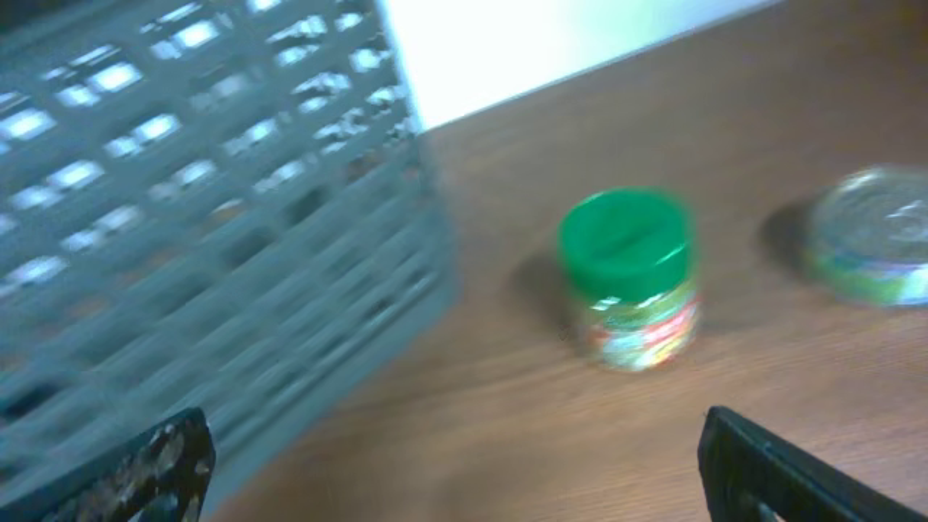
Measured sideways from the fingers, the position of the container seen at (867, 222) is 22.0 centimetres right.
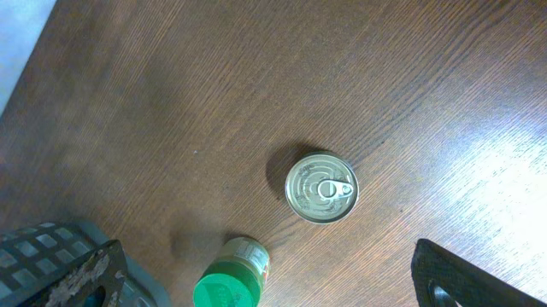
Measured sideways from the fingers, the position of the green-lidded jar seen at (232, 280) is 3.8 centimetres left.
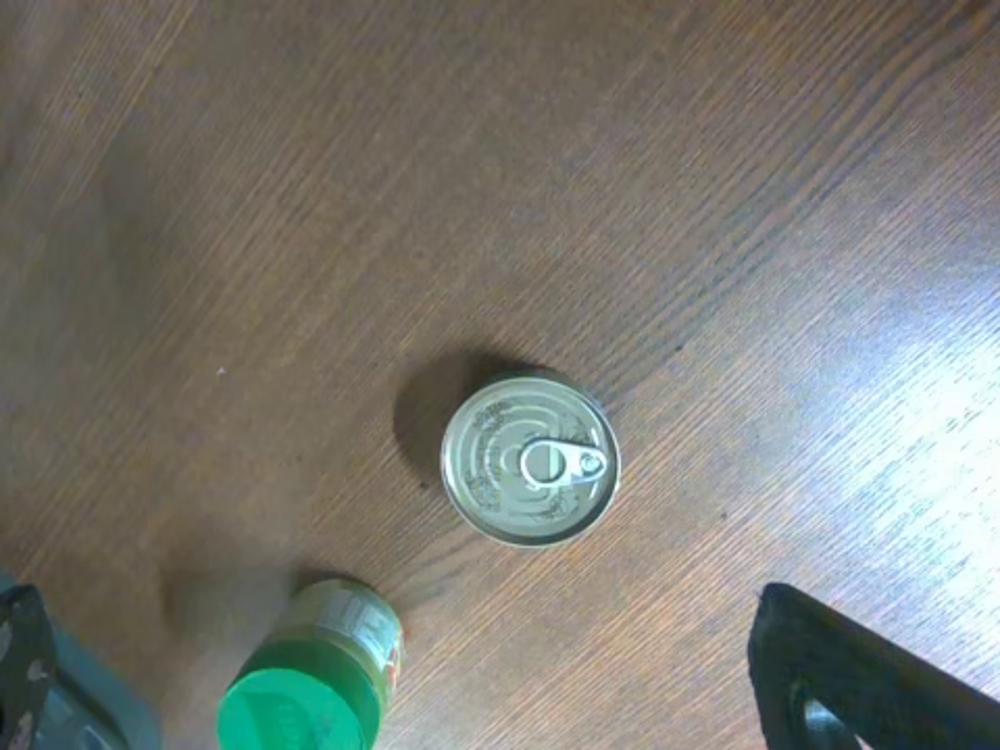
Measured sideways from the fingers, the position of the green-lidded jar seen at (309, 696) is 4.0 centimetres left.
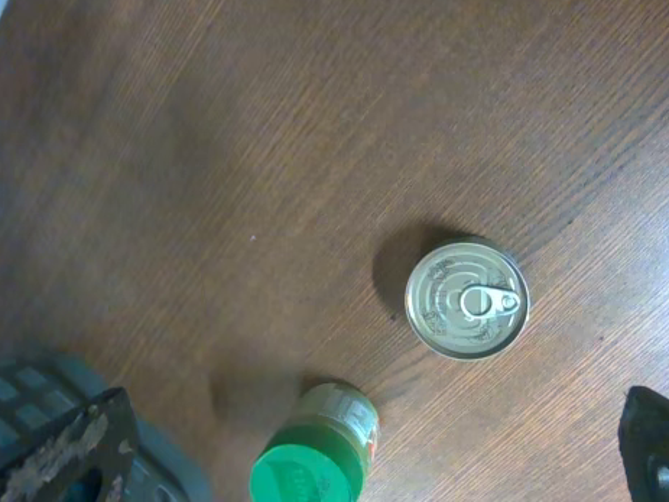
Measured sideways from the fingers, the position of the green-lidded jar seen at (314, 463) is 4.0 centimetres left.
